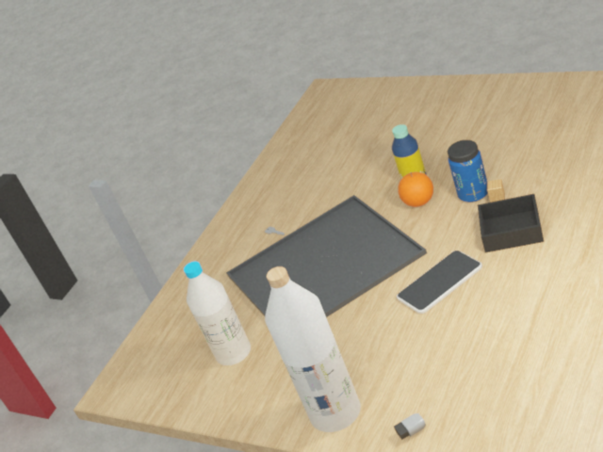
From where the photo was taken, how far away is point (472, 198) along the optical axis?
1.965 metres

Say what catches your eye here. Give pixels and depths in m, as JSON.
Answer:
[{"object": "phone", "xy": [439, 282], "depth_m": 1.816}, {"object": "bottle", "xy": [216, 316], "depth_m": 1.756}]

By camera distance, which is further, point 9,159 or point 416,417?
point 9,159

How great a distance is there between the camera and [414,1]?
4.764 m

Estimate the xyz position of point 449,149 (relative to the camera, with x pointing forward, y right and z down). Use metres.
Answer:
(1.941, 0.287, -0.148)

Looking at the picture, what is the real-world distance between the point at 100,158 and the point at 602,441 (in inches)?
133.01

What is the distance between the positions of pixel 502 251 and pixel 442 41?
268.9 centimetres

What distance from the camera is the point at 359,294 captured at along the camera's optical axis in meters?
1.861

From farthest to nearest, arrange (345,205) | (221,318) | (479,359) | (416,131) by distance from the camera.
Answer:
(416,131), (345,205), (221,318), (479,359)

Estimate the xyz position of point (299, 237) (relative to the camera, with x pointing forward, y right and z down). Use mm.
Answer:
(2056, -5, 24)

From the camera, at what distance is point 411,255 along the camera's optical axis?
74.99 inches

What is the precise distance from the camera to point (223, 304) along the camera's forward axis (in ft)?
5.767

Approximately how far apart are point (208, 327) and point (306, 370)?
0.946 ft

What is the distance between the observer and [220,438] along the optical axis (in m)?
1.694

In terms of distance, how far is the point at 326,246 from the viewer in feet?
6.584

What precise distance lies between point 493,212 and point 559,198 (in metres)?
0.128

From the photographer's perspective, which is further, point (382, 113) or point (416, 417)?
point (382, 113)

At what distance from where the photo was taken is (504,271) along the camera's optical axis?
179.7cm
